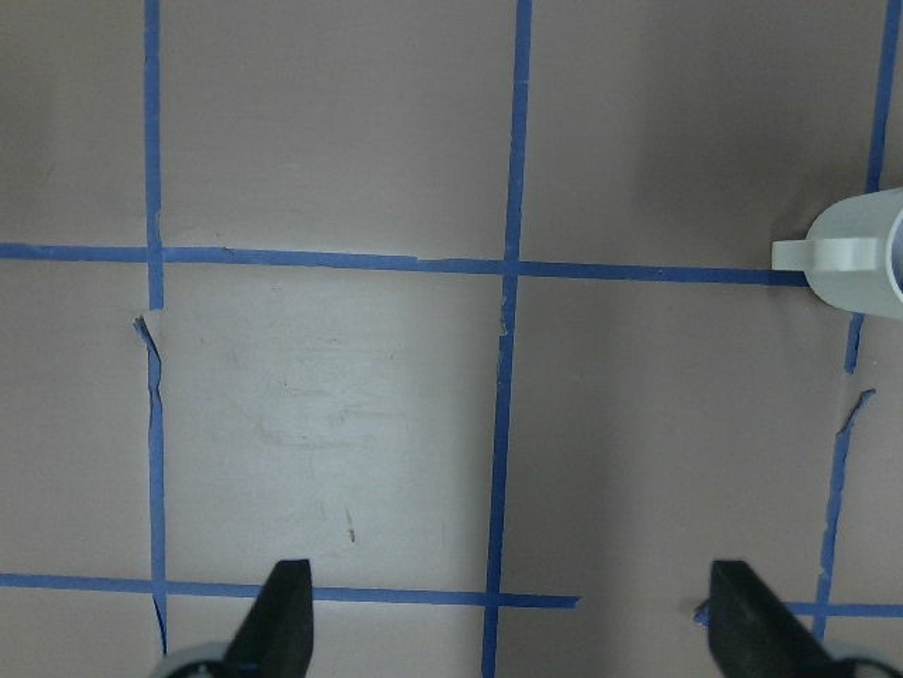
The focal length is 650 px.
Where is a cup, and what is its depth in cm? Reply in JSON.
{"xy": [848, 257], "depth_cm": 36.2}
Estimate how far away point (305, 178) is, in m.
0.437
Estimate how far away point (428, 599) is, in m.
0.475
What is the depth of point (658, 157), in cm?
43.6
